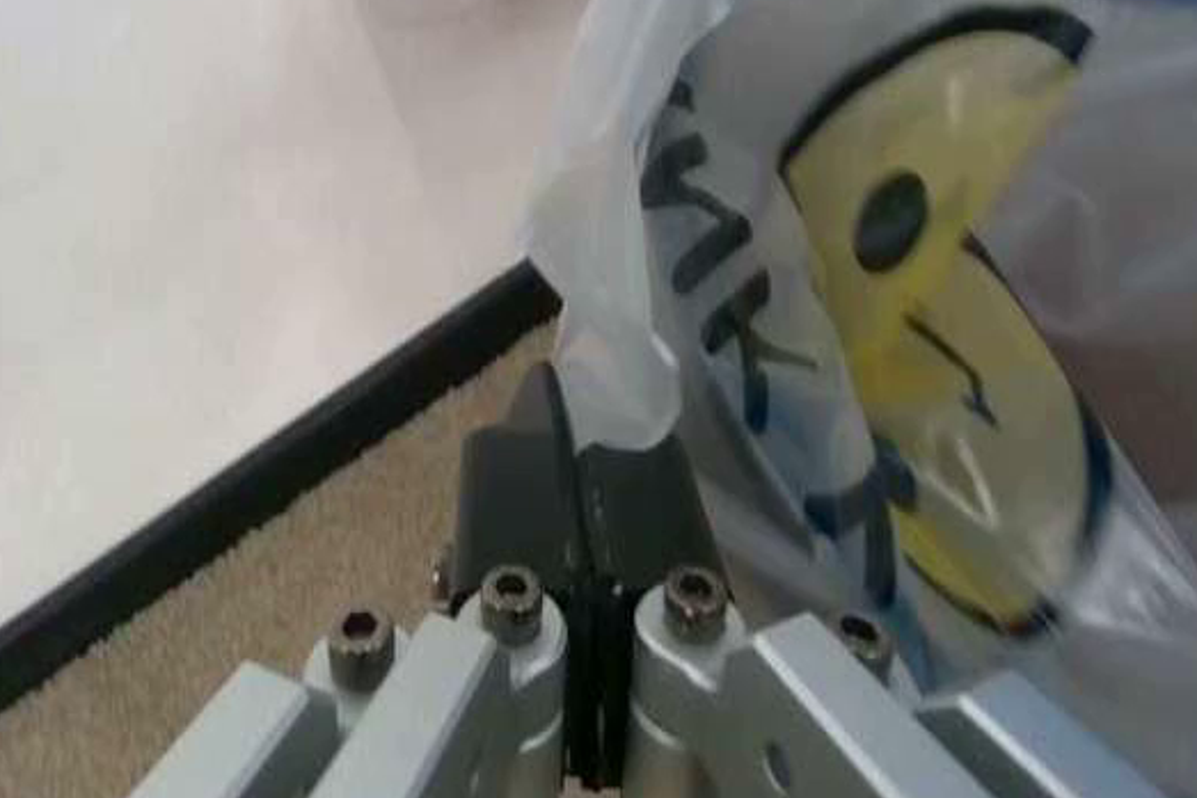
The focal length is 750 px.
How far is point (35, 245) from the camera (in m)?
0.35
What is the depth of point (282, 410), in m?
0.47
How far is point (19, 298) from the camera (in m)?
0.36
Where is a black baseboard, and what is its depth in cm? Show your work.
Position in the image: (223, 517)
Edge pixels: (128, 538), (165, 590)
Size in the image = sqrt((165 - 128)**2 + (590 - 538)**2) = 64 px
True size ~ 4.0 cm
Distance from the camera = focal length * true size / size in the image = 750 * 4.0 / 64 = 46.9 cm
